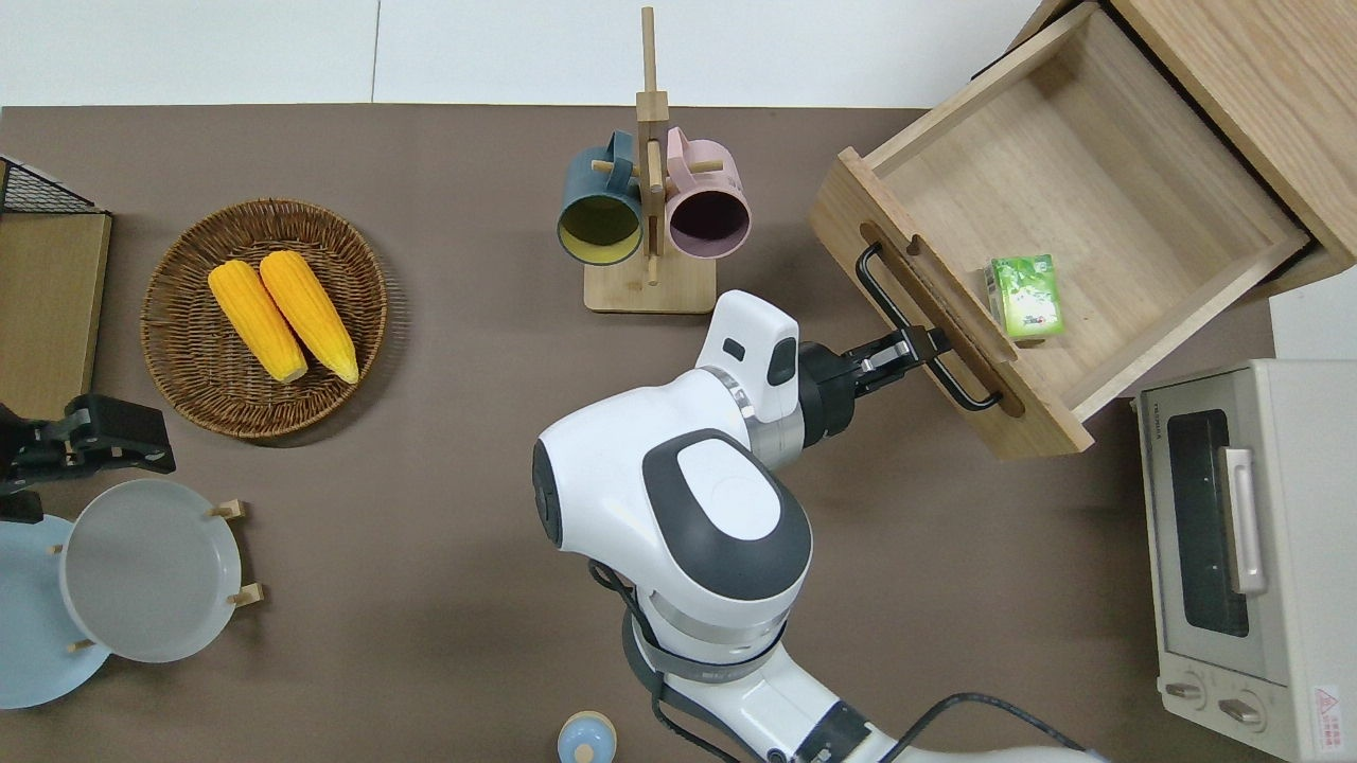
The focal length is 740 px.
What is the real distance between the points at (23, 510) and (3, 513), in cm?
1.8
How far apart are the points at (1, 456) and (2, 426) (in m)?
0.02
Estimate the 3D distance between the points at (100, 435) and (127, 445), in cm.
2.8
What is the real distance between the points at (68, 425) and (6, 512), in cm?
12.0
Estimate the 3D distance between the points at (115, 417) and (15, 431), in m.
0.05
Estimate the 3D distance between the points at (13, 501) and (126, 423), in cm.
12.7
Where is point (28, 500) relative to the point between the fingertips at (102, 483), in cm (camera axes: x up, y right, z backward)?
-1.0, -4.1, 1.3
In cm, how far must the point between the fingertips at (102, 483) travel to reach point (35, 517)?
4.4
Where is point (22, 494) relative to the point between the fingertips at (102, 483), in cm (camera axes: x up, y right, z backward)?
-0.5, -4.3, 1.5
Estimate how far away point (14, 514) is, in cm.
48.9
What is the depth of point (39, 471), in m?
0.43
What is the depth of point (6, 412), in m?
0.41
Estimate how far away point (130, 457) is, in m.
0.47
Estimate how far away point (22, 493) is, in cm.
50.2
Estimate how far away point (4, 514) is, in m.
0.48
